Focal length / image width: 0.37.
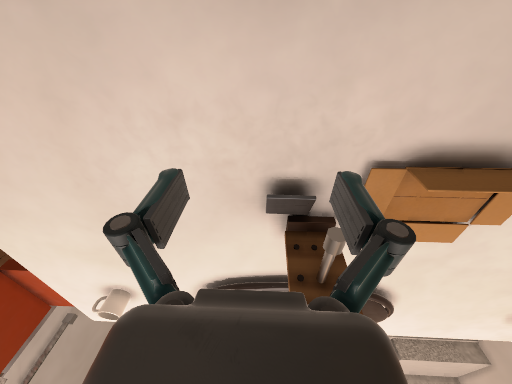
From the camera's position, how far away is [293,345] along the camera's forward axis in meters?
0.05

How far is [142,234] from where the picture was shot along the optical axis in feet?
0.29

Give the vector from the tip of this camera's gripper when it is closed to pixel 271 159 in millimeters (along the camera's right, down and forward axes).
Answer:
(26, -53, 231)

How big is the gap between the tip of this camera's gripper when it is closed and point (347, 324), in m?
0.10

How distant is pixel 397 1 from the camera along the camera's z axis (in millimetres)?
233

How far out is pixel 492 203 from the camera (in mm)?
383

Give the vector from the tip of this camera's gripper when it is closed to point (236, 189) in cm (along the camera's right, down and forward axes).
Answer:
(-4.1, 0.0, 27.7)

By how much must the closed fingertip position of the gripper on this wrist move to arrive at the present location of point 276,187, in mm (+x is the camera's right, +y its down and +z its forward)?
(39, -4, 269)

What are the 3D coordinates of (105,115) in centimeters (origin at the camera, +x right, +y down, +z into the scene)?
(-24.2, -12.3, 33.1)

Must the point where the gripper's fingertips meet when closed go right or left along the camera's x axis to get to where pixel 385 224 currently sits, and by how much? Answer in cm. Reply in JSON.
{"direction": "right", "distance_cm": 5.5}

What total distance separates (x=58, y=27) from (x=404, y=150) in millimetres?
526

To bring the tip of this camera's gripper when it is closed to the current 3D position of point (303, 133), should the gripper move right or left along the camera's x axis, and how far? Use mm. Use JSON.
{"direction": "right", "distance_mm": 75}

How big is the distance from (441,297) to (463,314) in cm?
17.8

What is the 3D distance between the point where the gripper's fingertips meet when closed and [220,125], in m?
0.23

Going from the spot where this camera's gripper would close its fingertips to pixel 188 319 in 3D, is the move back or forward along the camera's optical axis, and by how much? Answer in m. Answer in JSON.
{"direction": "back", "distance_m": 0.086}

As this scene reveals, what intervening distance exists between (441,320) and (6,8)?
1.30 metres

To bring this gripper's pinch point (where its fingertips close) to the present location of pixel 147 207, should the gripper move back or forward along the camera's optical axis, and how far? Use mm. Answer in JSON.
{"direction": "back", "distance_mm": 34}

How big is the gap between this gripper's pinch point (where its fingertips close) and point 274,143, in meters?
0.23

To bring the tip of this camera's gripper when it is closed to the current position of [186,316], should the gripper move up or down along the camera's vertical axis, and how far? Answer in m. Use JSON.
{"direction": "down", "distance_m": 0.036}

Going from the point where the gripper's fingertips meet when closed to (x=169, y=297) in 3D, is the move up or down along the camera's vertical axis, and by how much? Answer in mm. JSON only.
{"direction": "down", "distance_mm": 39}
